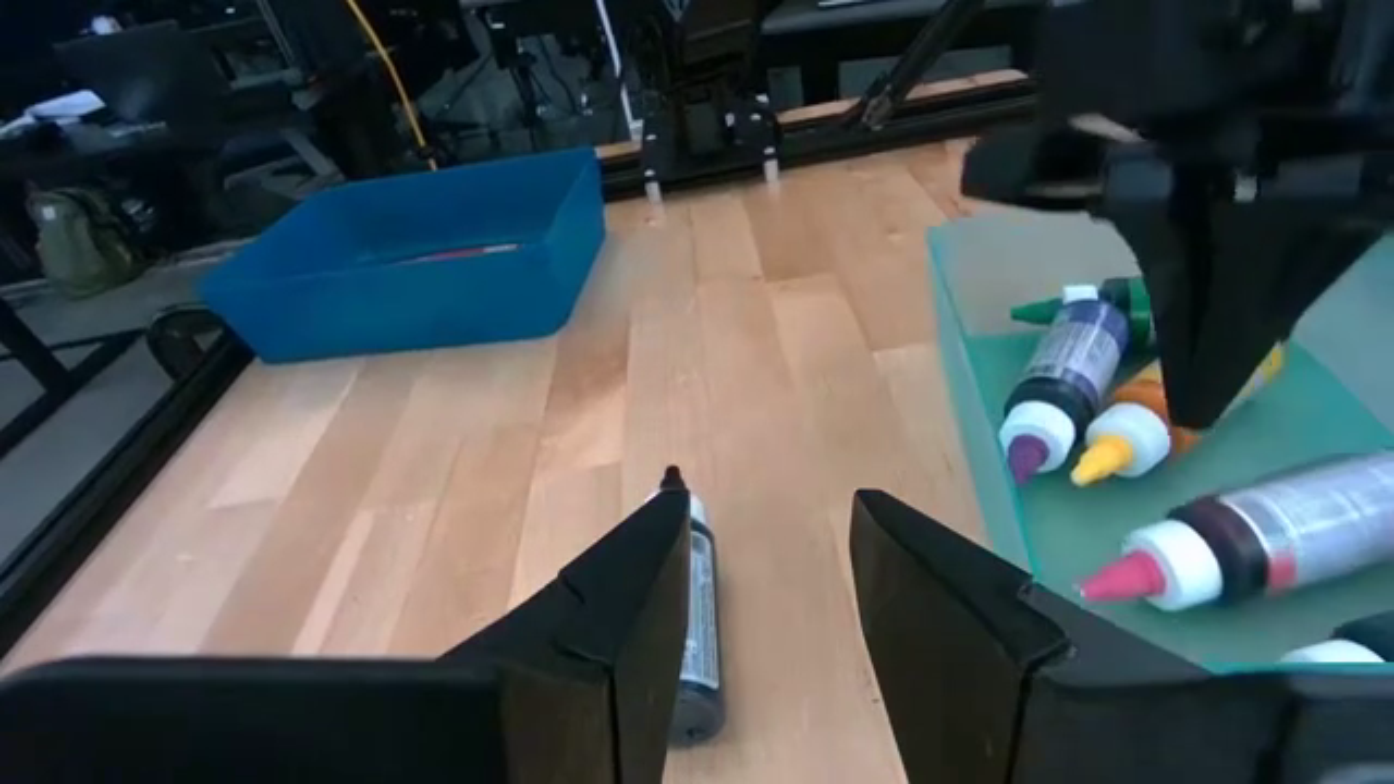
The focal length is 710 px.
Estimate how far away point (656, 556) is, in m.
0.080
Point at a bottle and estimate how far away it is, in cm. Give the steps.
Location: (1270, 536)
Edges: (1228, 493), (1257, 594)
Size in pixels = √((1257 − 1228)² + (594 − 493)²) = 105 px
Physical size ≈ 3.4 cm
Depth = focal length × physical size ÷ size in pixels = 710 × 3.4 ÷ 105 = 23.0 cm
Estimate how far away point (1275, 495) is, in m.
0.243
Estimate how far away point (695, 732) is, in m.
0.234
